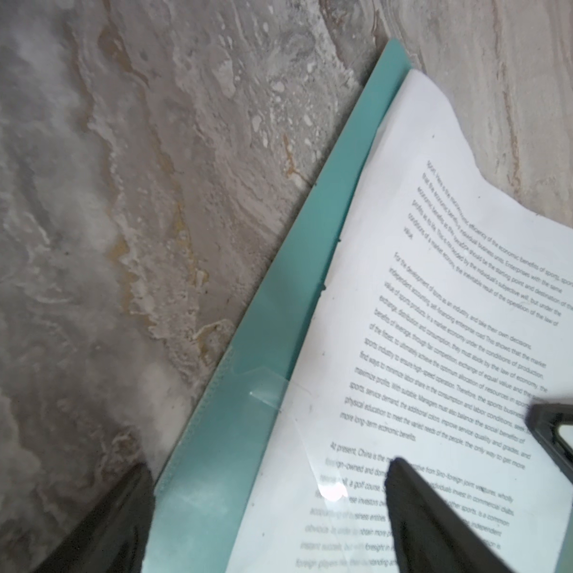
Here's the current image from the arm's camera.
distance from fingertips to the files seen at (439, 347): 0.115 meters.
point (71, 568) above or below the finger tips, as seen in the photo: Below.
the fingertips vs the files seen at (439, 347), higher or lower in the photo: Lower.
